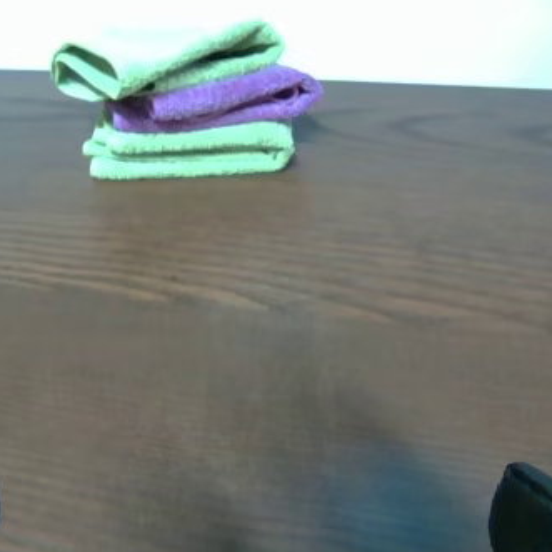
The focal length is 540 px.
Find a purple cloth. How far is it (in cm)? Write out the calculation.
Position in the image: (274, 94)
Opposite edges: (116, 124), (319, 84)
Size in pixels = √((319 − 116)² + (124 − 84)²) = 207 px
Actual size ≈ 16.0 cm
Depth = focal length × actual size / size in pixels = 540 × 16.0 / 207 = 41.7 cm
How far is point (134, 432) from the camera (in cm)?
26.2
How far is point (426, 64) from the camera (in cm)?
58.5
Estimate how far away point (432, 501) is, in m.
0.234
